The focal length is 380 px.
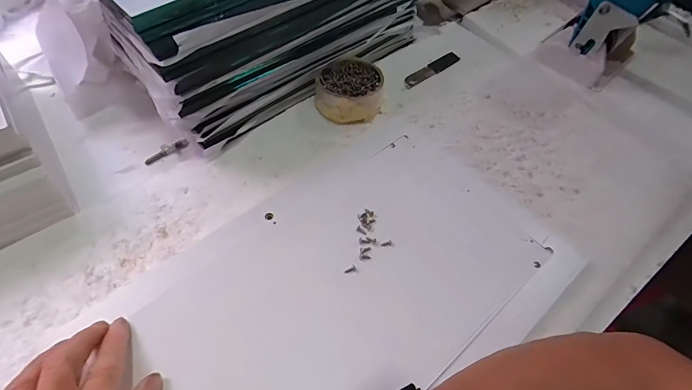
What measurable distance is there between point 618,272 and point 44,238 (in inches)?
22.76

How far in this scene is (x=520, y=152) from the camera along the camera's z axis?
0.461 meters

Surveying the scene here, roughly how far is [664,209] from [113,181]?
621 millimetres

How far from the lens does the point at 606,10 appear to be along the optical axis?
460mm

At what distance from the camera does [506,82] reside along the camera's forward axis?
54.0 centimetres

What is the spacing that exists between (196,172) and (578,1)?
662 millimetres

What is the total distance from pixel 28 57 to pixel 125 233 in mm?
358

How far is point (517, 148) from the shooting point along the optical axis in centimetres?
46.4

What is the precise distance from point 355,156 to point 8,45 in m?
0.535

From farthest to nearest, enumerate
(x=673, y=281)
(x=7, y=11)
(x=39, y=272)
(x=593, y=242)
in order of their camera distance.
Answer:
(x=673, y=281), (x=7, y=11), (x=593, y=242), (x=39, y=272)

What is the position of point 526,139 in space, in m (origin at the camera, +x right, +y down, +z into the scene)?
(0.228, -0.070, 0.475)

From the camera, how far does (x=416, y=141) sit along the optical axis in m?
0.452

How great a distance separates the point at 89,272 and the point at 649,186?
617mm

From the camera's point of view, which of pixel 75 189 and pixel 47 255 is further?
pixel 75 189

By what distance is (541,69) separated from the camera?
1.856 ft

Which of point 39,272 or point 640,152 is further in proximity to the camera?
point 640,152

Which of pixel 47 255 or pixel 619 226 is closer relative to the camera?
pixel 47 255

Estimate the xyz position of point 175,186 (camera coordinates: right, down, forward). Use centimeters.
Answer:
(-18.7, -1.0, 41.3)

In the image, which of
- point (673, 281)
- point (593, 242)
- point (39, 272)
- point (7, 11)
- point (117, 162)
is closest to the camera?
point (39, 272)

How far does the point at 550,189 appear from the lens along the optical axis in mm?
432

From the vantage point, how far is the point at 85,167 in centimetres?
44.7

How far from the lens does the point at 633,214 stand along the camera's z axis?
0.407 metres

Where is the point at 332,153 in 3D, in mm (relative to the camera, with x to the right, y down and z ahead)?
(-16, -50, 458)
